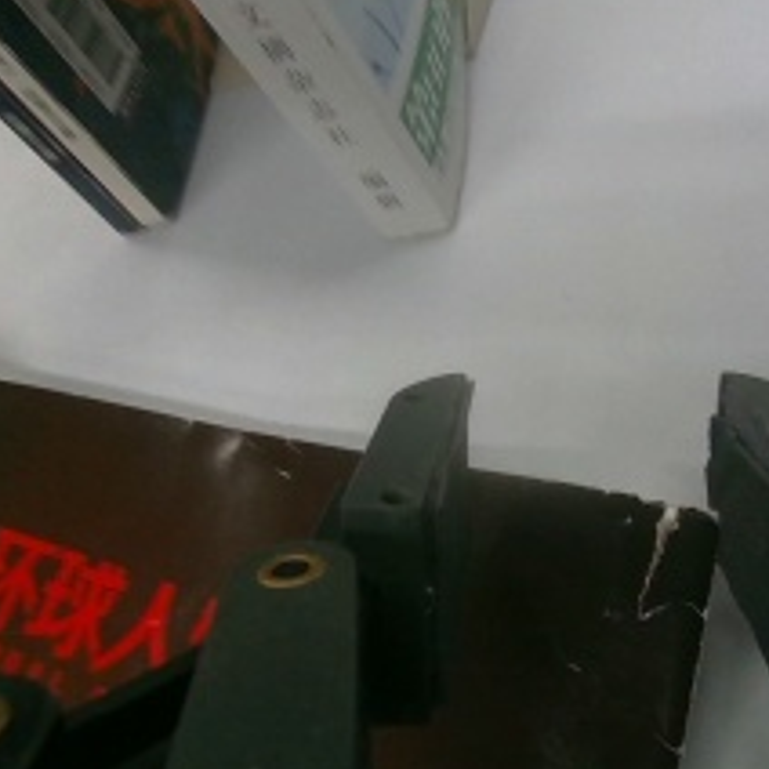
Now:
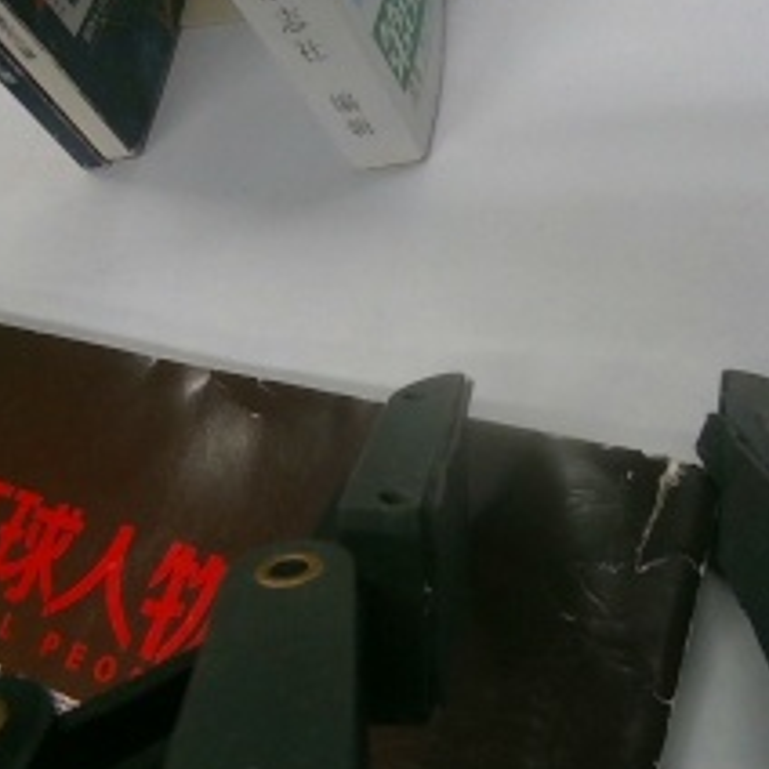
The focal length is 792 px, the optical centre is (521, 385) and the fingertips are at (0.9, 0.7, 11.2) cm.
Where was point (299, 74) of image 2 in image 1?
[330, 158]
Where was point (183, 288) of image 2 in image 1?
[217, 352]
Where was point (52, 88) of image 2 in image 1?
[91, 163]
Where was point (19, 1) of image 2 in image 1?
[61, 86]
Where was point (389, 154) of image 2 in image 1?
[417, 224]
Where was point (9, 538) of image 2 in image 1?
[55, 597]
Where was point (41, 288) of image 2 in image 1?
[81, 353]
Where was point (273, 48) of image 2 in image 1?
[304, 133]
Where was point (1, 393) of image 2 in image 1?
[44, 458]
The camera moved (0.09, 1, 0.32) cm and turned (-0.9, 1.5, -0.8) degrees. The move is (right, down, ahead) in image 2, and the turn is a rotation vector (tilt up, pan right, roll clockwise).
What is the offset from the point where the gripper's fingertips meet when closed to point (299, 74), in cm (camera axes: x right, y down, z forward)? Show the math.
In image 1: (330, 158)
Lens distortion: small
With the camera's turn undone = (330, 158) rotated by (0.9, -1.5, 0.8) degrees = (310, 140)
Disparity in y = 140 - 74 = 66 px
Pixels from centre = 140 - 385 = -245 px
Depth = (focal length * move down - pixels from centre * move ahead) / disparity = (792 * 1 - (-245) * 0.32) / 66 = (792 - (-78.4)) / 66 = 870.4 / 66 = 13.2 cm
Right of the camera = (x - centre x) * depth / focal length = (299 - 521) * 13.2 / 792 = -3.7 cm
Down from the camera = (y - centre y) * depth / focal length = (74 - 385) * 13.2 / 792 = -5.2 cm
Offset = (right, down, depth) - fingertips = (-3.7, -5.2, 13.2) - (0.9, 0.7, 11.2) = (-4.6, -5.9, 2.0) cm
Between the fingers? no
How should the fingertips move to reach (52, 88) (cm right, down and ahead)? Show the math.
In image 1: (91, 163)
Lens distortion: small
With the camera's turn undone = (91, 163) rotated by (0.9, -1.5, 0.8) degrees = (65, 140)
Disparity in y = 140 - 88 = 52 px
Pixels from centre = 140 - 385 = -245 px
Depth = (focal length * move down - pixels from centre * move ahead) / disparity = (792 * 1 - (-245) * 0.32) / 52 = (792 - (-78.4)) / 52 = 870.4 / 52 = 16.7 cm
Right of the camera = (x - centre x) * depth / focal length = (52 - 521) * 16.7 / 792 = -9.9 cm
Down from the camera = (y - centre y) * depth / focal length = (88 - 385) * 16.7 / 792 = -6.3 cm
Offset = (right, down, depth) - fingertips = (-9.9, -6.3, 16.7) - (0.9, 0.7, 11.2) = (-10.8, -7.0, 5.5) cm
Between the fingers? no
